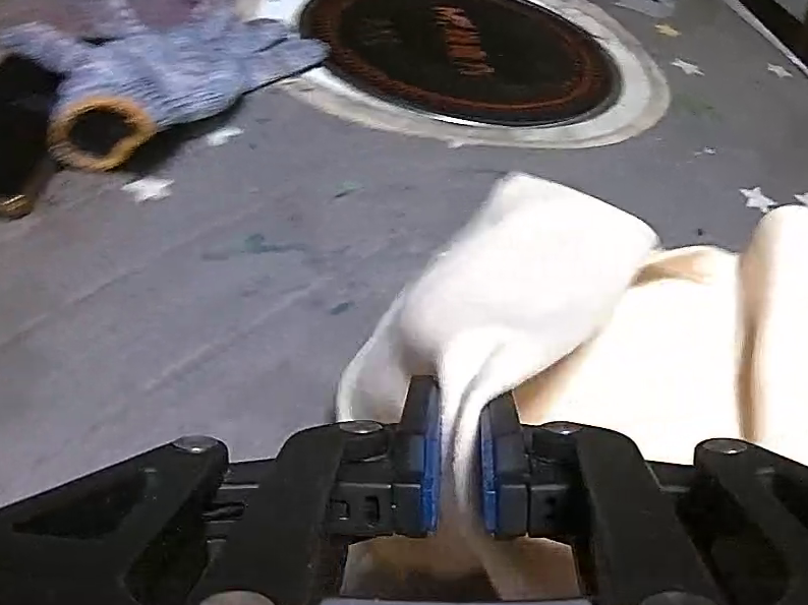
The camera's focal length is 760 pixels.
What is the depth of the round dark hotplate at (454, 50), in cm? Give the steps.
True size ≈ 23.1 cm
Endpoints: (301, 21), (618, 82)
Size in pixels = √((618 − 301)² + (82 − 21)²) = 323 px
Depth = focal length × true size ÷ size in pixels = 760 × 23.1 ÷ 323 = 54.4 cm
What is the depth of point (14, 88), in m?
0.36
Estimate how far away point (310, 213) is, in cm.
34.5
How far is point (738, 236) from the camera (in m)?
0.40
